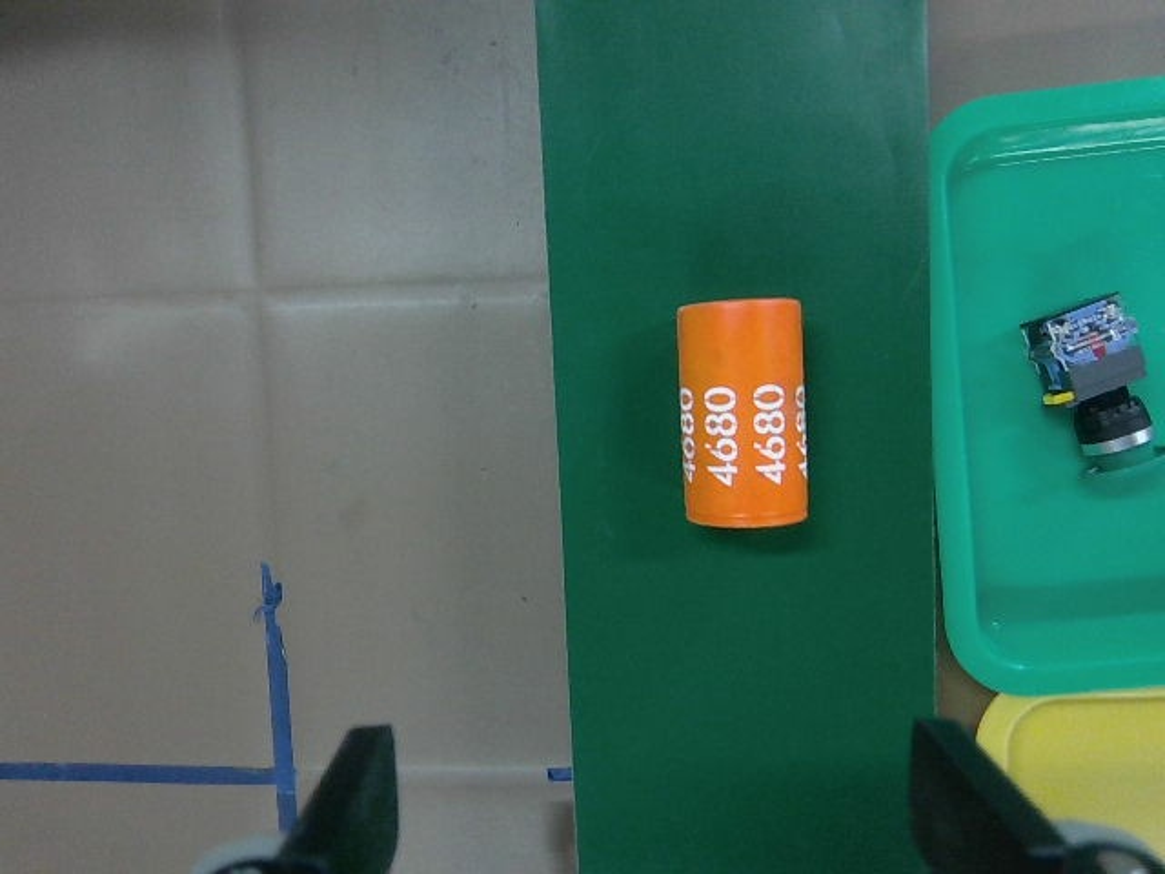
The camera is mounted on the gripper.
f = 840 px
the orange cylinder estimated length - 0.084 m.
width (the orange cylinder) - 0.047 m.
depth reading for the orange cylinder - 0.304 m.
